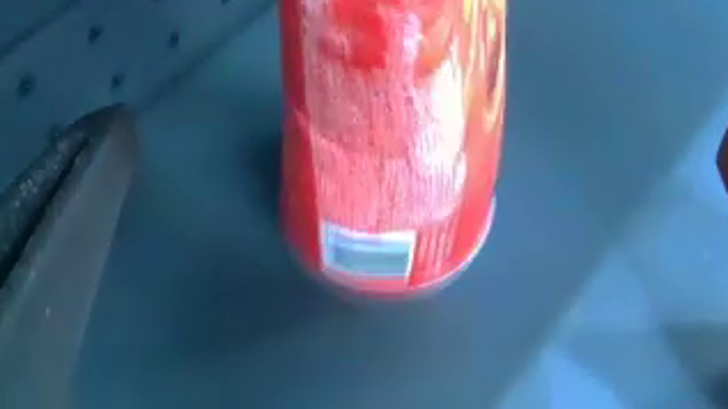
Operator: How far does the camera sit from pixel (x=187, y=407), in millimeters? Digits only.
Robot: 205
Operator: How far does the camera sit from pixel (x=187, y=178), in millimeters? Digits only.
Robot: 241
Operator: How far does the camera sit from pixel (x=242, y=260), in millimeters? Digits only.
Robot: 228
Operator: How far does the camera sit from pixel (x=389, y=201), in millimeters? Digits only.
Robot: 197
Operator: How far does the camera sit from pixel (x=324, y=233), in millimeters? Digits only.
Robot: 212
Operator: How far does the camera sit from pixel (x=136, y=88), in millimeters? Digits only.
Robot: 245
